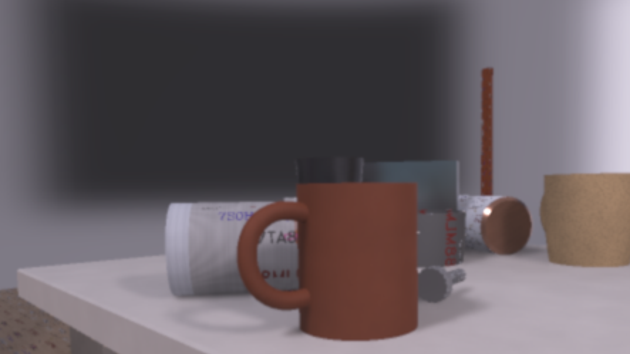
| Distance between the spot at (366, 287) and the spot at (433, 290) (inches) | 3.9 |
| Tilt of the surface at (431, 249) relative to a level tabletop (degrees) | 86 |
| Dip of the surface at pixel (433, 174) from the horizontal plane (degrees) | 90 |
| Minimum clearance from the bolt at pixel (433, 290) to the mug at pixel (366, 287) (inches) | 1.6 |
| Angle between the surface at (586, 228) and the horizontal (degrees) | 86 |
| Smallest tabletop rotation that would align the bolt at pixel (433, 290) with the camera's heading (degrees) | 37 |
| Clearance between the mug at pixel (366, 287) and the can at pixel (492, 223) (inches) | 11.4 |
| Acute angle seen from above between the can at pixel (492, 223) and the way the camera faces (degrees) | 12 |
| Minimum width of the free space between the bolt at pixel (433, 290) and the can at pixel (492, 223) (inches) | 8.0 |
